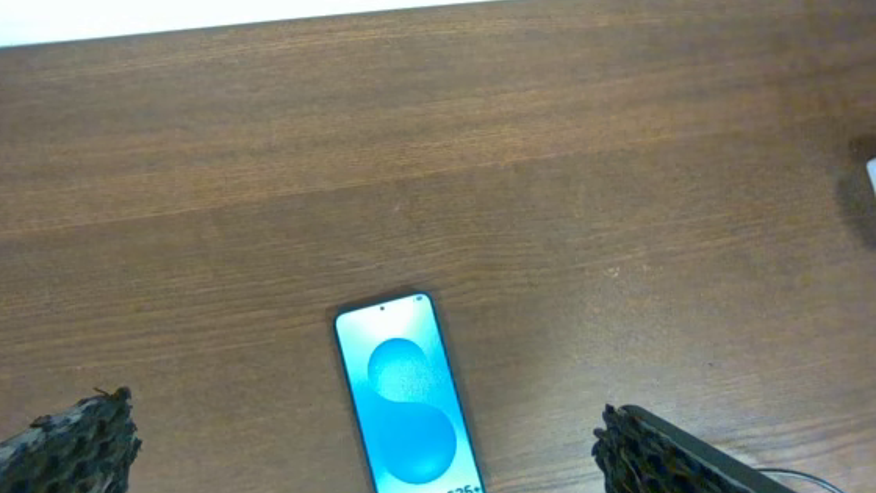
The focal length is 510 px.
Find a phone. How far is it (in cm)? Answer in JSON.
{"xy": [398, 371], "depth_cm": 36.7}
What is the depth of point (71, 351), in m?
0.352
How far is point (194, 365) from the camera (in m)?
0.360
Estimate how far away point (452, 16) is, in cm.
43.3
